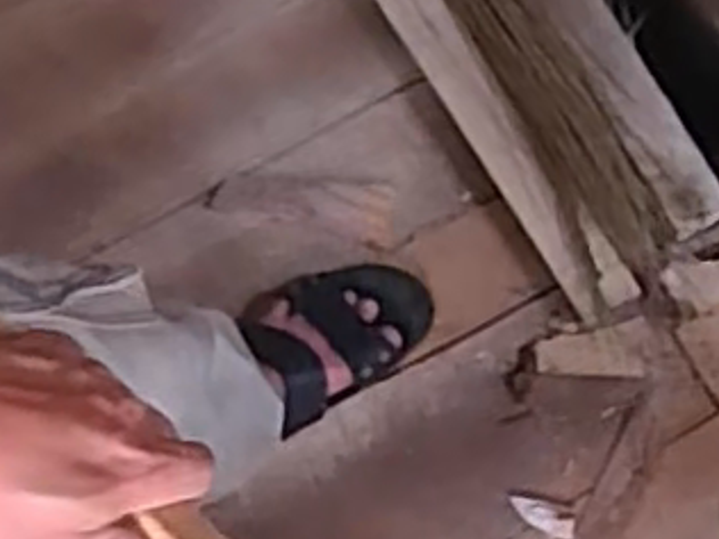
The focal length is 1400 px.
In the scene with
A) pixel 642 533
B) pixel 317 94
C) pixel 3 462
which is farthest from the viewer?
pixel 317 94

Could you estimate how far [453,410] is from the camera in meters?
1.226

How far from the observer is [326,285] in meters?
1.244

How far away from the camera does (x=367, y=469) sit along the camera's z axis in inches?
48.06

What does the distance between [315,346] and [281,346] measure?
30 millimetres

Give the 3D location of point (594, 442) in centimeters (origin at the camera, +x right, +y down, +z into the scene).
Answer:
(20.2, 14.8, 119.5)

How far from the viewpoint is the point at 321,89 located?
1.316 m

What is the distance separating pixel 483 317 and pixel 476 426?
0.315ft

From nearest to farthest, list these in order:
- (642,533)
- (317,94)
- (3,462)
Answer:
(3,462)
(642,533)
(317,94)

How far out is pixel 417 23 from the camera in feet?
4.187

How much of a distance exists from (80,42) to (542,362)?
541 millimetres

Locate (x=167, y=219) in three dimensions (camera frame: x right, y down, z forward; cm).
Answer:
(-17.3, -4.6, 129.6)

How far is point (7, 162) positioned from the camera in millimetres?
1355

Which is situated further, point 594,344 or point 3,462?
point 594,344

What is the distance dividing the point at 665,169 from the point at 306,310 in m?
0.336

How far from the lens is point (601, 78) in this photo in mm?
1224

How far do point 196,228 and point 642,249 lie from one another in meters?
0.405

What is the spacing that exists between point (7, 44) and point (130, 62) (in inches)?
4.84

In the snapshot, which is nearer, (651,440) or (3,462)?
(3,462)

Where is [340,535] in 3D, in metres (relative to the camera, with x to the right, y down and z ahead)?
(-0.015, 0.224, 1.207)

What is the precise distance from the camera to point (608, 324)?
1.205m

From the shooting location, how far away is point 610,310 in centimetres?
120.3

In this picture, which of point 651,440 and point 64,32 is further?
point 64,32
